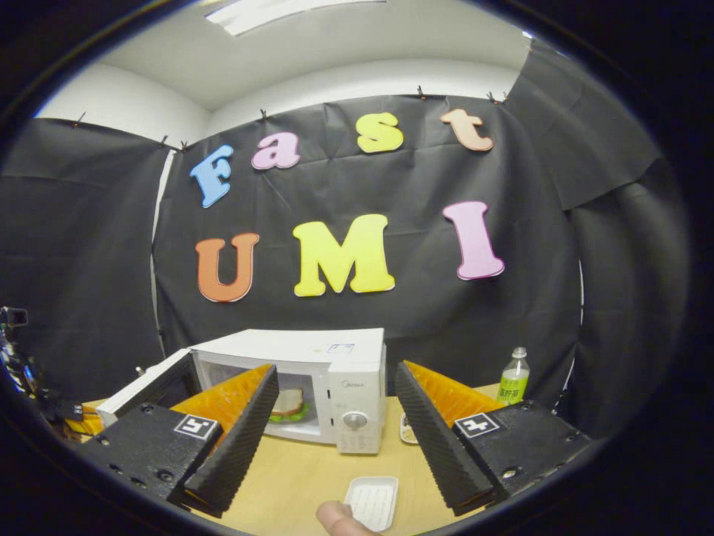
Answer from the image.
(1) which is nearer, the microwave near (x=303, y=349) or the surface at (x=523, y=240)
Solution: microwave near (x=303, y=349)
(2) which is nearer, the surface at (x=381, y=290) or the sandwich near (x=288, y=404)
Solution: sandwich near (x=288, y=404)
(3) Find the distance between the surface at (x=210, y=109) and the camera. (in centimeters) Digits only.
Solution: 136.1
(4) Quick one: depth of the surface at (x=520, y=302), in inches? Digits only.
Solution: 26.0
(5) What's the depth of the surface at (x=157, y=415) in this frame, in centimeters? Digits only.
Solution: 5.0
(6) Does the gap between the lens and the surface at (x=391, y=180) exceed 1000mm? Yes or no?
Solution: no
